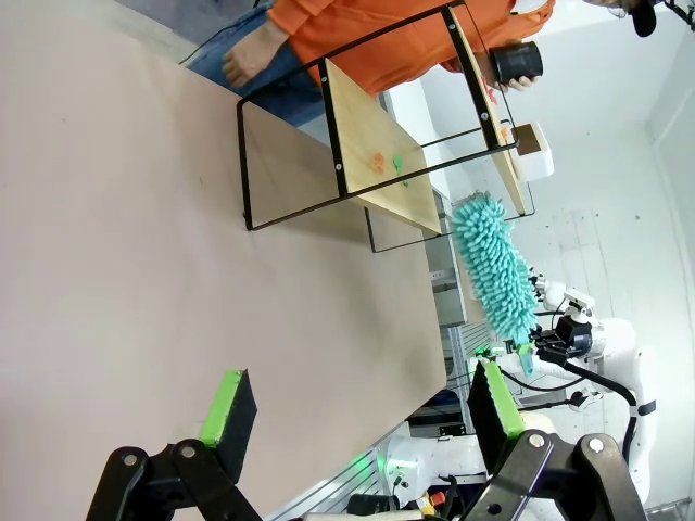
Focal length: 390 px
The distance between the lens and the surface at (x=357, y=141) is 50 cm.
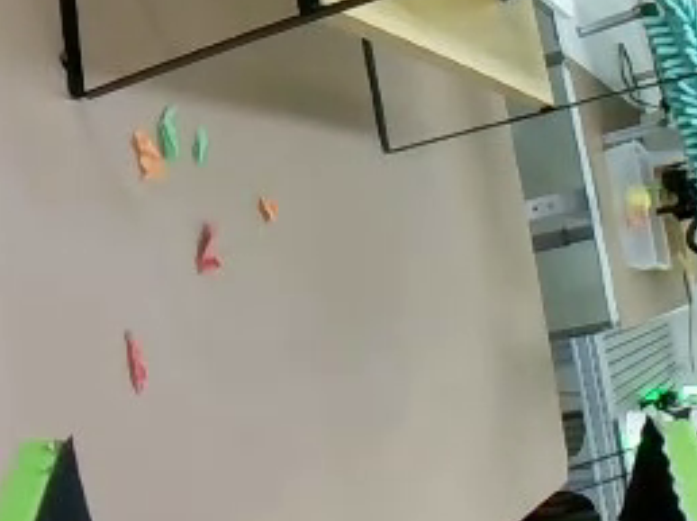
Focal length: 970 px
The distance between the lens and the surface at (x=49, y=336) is 47 cm.
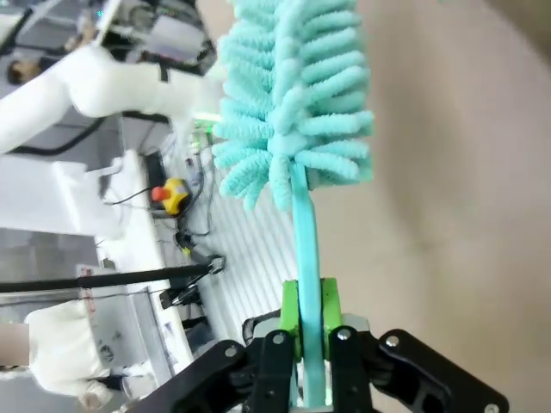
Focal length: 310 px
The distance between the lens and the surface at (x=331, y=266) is 38 cm.
